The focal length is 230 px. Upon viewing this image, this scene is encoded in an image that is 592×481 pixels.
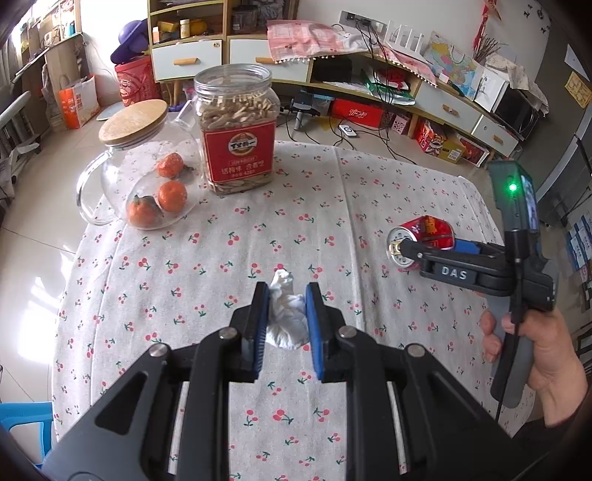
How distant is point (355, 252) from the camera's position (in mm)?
256

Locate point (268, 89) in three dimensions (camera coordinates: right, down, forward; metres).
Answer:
(-0.020, -0.155, 0.212)

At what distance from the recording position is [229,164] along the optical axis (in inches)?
9.84

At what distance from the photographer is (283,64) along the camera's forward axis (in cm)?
80.7

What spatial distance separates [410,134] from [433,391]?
1.388 metres

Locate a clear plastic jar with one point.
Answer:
(236, 129)

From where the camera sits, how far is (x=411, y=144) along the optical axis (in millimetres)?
1068

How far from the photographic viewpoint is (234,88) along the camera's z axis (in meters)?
0.188

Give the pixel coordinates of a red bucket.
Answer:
[135, 85]

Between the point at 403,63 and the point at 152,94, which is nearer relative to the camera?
the point at 403,63

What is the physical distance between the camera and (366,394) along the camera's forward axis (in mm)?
46

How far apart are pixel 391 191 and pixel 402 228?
5.34 inches

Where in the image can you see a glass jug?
[144, 173]

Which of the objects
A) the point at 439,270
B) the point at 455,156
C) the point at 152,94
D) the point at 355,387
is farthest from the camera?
the point at 455,156

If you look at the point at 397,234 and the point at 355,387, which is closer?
the point at 355,387

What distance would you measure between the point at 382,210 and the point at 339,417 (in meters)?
0.270

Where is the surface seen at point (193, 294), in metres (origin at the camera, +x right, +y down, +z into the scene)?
(-0.094, 0.062, 0.211)

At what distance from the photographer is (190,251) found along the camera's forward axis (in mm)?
237

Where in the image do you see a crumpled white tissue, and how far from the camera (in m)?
[286,318], 0.111 m

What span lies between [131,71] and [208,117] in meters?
1.151

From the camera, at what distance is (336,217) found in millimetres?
284
